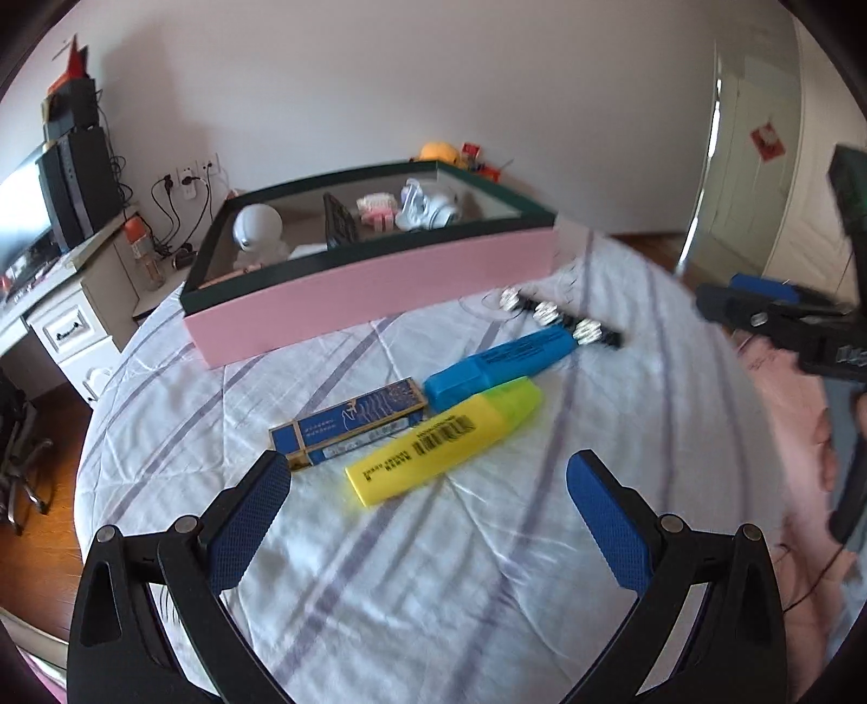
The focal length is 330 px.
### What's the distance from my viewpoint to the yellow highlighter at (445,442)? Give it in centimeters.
The yellow highlighter at (445,442) sits about 14.7 cm away.

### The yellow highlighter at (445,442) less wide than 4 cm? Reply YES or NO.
YES

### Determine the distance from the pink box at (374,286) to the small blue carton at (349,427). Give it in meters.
It comes to 0.101 m.

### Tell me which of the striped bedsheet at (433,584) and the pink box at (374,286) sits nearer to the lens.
the striped bedsheet

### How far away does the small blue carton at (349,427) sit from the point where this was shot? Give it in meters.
It's roughly 0.154 m from the lens.

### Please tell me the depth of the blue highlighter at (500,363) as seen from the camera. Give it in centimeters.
Looks like 18.2 cm.

